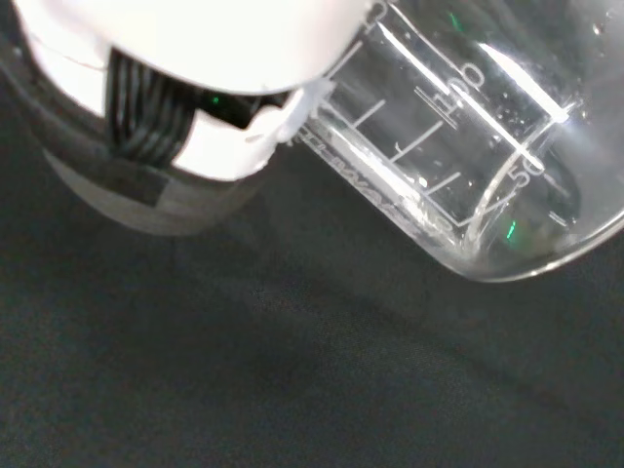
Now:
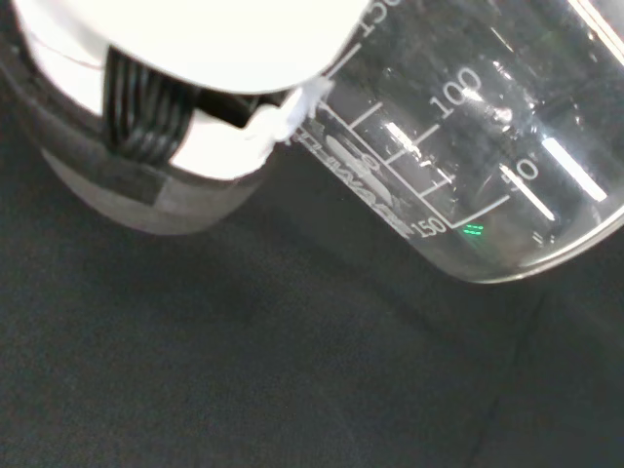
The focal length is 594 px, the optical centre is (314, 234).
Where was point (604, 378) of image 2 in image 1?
out of view
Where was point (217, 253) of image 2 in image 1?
[241, 314]
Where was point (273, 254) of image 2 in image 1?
[307, 311]
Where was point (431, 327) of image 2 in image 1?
[516, 383]
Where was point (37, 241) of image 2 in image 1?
[36, 319]
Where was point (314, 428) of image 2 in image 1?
out of view
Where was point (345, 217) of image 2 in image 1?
[386, 261]
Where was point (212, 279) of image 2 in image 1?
[238, 345]
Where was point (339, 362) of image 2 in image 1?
[407, 435]
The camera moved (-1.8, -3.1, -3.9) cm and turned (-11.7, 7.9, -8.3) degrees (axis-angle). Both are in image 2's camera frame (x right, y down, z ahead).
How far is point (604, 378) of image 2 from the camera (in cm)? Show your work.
Same point in image 1: out of view, so can't triangulate
Depth by eye ~ 38.7 cm
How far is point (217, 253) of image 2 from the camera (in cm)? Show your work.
Same point in image 1: (241, 314)
Lens distortion: small
Without the rotation = (241, 314) rotated by (11.7, -7.9, 8.3) degrees = (154, 175)
Parallax in y = 175 - 253 = -78 px
Pixels from centre = 175 - 234 = -59 px
Depth = (focal length * move down - pixels from centre * move ahead) / parallax = (594 * (-3.1) - (-59) * (-3.9)) / (-78) = (-1841.4 - 230.1) / (-78) = -2071.5 / (-78) = 26.6 cm
